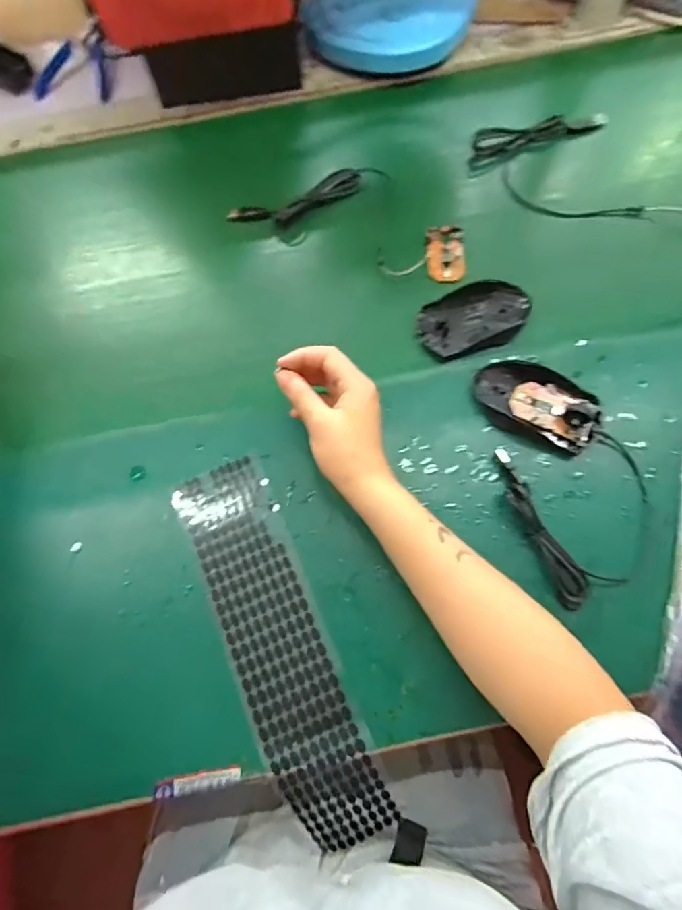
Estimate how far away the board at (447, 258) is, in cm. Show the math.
Endpoints: (445, 226), (445, 283)
Physical size ≈ 6.0 cm
Apparent size = 283 - 226 = 57 px
Focal length ≈ 490 px
Distance = focal length · physical size / apparent size = 490 · 6.0 / 57 = 51.6 cm
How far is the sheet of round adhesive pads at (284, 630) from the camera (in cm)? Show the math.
Endpoints: (202, 474), (353, 847)
Physical size ≈ 33.5 cm
Apparent size = √((353 - 202)² + (847 - 474)²) = 402 px
Distance = focal length · physical size / apparent size = 490 · 33.5 / 402 = 40.8 cm
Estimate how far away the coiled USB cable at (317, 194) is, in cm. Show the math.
Endpoints: (232, 222), (377, 168)
Physical size ≈ 17.3 cm
Apparent size = √((377 - 232)² + (222 - 168)²) = 155 px
Distance = focal length · physical size / apparent size = 490 · 17.3 / 155 = 54.7 cm
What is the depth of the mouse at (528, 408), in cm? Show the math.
Endpoints: (474, 376), (601, 428)
Physical size ≈ 12.3 cm
Apparent size = √((601 - 474)² + (428 - 376)²) = 137 px
Distance = focal length · physical size / apparent size = 490 · 12.3 / 137 = 44.0 cm
